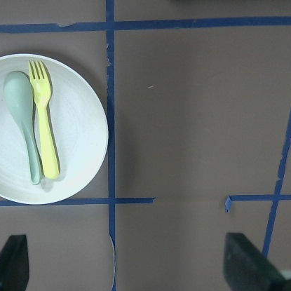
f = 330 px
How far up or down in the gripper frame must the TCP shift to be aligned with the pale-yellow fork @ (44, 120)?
up 3.5 centimeters
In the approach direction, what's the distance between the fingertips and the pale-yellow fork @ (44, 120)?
27.8 centimeters
